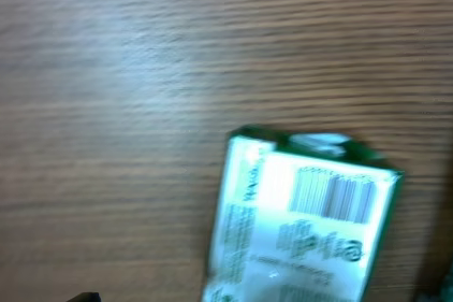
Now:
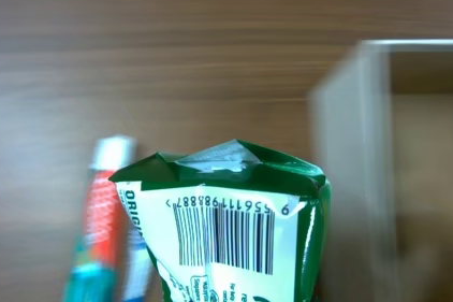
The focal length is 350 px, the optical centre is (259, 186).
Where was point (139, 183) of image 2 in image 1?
moved
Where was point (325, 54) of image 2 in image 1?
out of view
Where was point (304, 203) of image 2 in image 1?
moved
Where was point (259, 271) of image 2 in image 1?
moved
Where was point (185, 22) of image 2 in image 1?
out of view
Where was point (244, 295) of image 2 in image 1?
moved
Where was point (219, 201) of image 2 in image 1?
moved
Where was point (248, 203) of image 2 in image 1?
moved
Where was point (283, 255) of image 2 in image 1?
moved
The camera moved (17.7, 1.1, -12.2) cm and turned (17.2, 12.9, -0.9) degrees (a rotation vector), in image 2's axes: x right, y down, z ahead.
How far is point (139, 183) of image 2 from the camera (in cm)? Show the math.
Same point in image 1: it moved, so can't triangulate
Depth by eye ≈ 8.1 cm
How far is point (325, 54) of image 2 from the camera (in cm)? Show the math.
Same point in image 1: out of view, so can't triangulate
Depth by eye ≈ 28.9 cm
